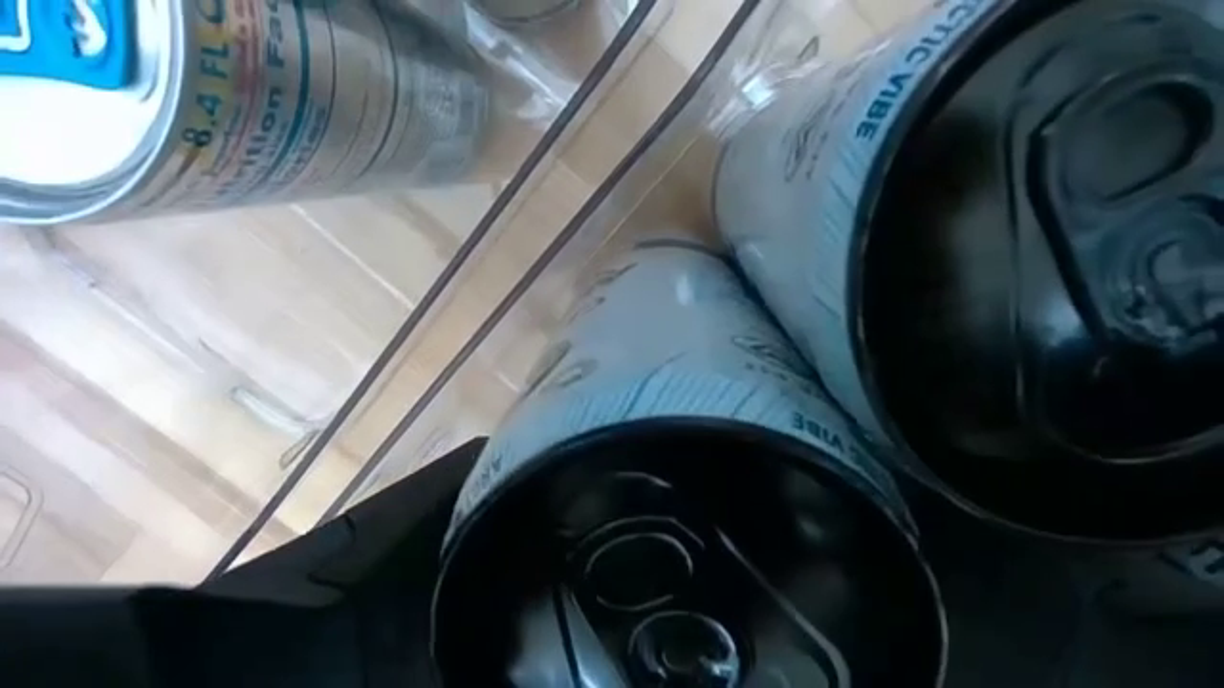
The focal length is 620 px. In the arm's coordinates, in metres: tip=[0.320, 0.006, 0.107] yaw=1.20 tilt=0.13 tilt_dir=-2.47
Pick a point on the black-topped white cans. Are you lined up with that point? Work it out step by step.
Black-topped white cans: pixel (727, 476)
Where the gripper would land: (676, 450)
Error right in the image ~ 0.007 m
Error up in the image ~ 0.013 m, ignoring height (the point only appears below the landing spot because of the viewpoint)
Image right, in the arm's axes = (cos(yaw), sin(yaw)) = (cos(1.20), sin(1.20)) = (0.362, 0.932)
Image up, in the arm's axes = (-sin(yaw), cos(yaw)) = (-0.932, 0.362)
Move = error right * image right + error up * image up = 0.007 * (0.362, 0.932) + 0.013 * (-0.932, 0.362) = (-0.010, 0.011) m
Goal = tip + move = (0.320, 0.006) + (-0.010, 0.011) = (0.310, 0.017) m
Length of the move = sqrt((-0.010)**2 + 0.011**2) = 0.015 m
Lined up (within 0.02 m)? 0.015 < 0.02, so yes
